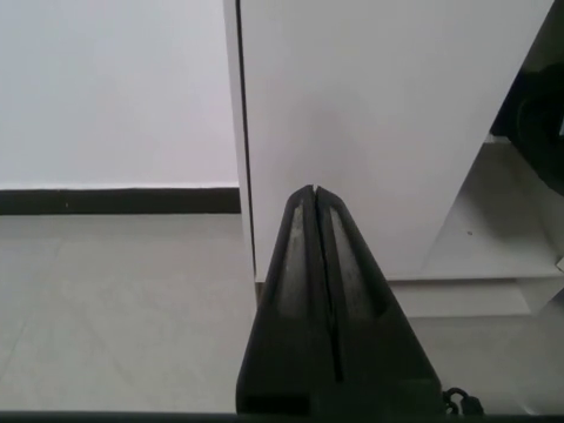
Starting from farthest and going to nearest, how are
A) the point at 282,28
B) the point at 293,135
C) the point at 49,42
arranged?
the point at 49,42
the point at 293,135
the point at 282,28

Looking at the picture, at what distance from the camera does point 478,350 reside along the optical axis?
0.590m

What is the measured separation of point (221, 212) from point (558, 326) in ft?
2.012

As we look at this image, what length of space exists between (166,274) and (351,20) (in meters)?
0.512

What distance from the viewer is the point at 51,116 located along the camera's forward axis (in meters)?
0.579

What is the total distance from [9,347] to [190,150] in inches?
15.95

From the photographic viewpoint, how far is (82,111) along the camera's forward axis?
1.883 feet

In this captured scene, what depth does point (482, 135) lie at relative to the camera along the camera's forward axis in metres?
0.343

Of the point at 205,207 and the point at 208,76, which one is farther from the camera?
the point at 205,207

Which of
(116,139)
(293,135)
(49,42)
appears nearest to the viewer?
(293,135)

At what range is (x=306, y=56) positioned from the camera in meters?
0.283

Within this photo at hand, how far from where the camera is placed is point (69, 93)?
1.819ft

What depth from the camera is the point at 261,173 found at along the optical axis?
0.362 meters

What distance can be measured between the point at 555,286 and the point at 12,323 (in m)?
0.843

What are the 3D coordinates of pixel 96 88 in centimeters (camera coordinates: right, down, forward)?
(-27.1, -17.9, 55.1)

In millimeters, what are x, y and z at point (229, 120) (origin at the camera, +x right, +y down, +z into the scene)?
(-83, -141, 594)

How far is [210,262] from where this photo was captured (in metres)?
0.660

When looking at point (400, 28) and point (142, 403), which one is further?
point (142, 403)

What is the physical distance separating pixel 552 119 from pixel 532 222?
264 millimetres

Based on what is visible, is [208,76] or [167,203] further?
[167,203]

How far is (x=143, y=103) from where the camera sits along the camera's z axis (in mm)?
570

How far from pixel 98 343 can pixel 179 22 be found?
47.4cm

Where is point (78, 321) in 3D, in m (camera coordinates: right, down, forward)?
(-0.321, 0.173, 0.588)
